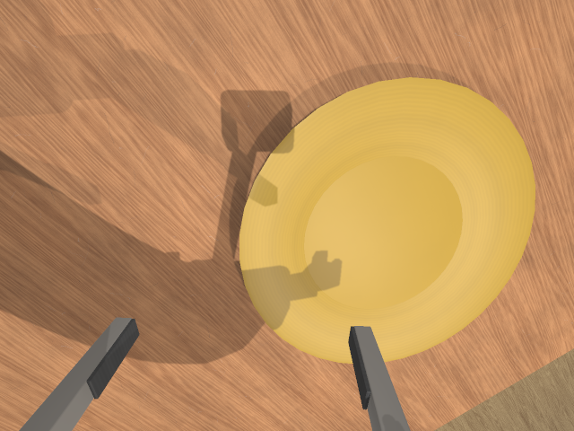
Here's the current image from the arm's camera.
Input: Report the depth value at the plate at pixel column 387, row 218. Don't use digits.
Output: twenty-one centimetres
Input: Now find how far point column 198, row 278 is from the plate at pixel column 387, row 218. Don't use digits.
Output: sixteen centimetres
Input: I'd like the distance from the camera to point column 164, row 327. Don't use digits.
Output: twenty-three centimetres
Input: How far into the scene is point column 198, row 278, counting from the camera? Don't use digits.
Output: twenty-two centimetres
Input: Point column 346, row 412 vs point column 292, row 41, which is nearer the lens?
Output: point column 292, row 41
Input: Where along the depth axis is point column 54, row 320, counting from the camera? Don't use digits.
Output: twenty-one centimetres
